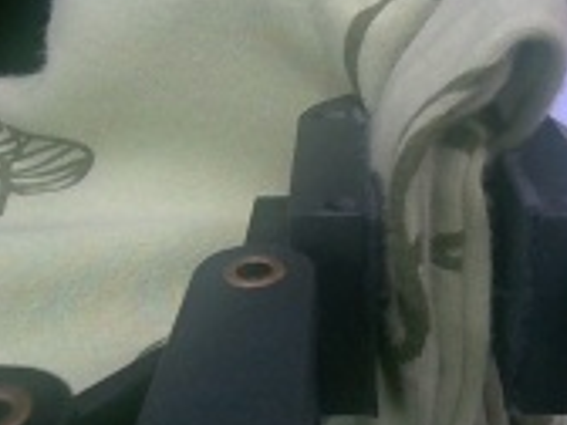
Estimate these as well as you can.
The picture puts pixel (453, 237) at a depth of 8.5 cm.
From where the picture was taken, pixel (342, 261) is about 7.9 cm away.
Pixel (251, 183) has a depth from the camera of 15.8 cm.
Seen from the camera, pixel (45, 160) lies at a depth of 18.3 cm.
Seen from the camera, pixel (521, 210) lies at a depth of 7.8 cm.
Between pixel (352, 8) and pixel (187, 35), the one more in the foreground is pixel (352, 8).
